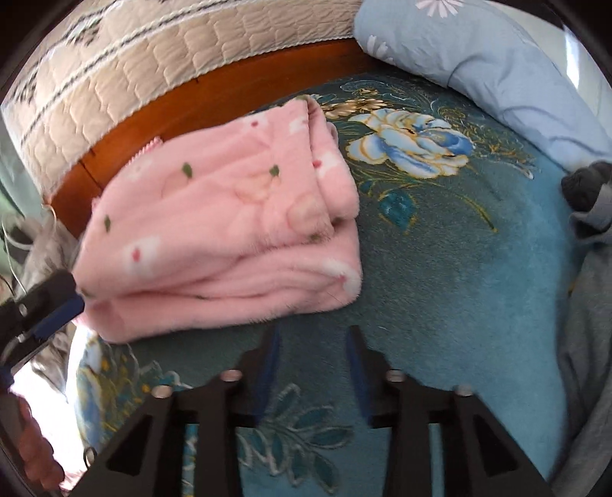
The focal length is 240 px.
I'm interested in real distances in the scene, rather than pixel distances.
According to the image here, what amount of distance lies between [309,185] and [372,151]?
0.164m

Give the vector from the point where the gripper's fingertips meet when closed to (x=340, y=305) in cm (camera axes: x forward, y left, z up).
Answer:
(1.6, -1.8, 1.2)

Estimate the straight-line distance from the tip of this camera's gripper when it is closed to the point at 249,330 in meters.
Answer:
0.046

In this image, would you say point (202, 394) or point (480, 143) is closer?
point (202, 394)

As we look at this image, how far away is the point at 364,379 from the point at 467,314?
0.099m

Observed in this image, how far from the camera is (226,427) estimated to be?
0.175 feet

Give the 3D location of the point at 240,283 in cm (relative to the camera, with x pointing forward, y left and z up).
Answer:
(13.6, 4.1, -1.0)

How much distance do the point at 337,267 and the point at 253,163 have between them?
0.370 feet

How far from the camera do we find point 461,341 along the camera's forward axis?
11.9 cm

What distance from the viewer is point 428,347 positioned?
0.124 m

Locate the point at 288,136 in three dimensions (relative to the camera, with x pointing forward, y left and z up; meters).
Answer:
(0.161, 0.016, 0.101)

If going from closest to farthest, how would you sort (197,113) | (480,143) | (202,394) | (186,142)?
(202,394), (186,142), (480,143), (197,113)

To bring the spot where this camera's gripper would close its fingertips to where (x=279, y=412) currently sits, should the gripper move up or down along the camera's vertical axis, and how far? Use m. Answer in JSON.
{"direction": "down", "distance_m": 0.051}

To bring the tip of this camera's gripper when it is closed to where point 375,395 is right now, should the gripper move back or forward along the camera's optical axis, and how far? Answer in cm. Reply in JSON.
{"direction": "back", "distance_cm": 5.9}

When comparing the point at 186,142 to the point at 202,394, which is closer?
the point at 202,394

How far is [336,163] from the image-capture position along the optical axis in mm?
143

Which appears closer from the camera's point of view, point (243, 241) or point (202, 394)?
point (202, 394)

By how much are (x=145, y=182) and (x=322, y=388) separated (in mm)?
235

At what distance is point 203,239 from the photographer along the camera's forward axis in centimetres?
12.7

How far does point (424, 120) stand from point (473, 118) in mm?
126

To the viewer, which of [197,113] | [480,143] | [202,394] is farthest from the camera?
[197,113]

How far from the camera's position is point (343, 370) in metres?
0.128

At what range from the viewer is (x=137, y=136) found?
315 millimetres

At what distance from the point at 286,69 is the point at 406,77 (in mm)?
326

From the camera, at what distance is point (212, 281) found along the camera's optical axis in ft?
0.450

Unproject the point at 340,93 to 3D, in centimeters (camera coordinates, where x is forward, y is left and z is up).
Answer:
(39.5, -6.6, 36.8)

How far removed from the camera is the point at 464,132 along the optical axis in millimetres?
252
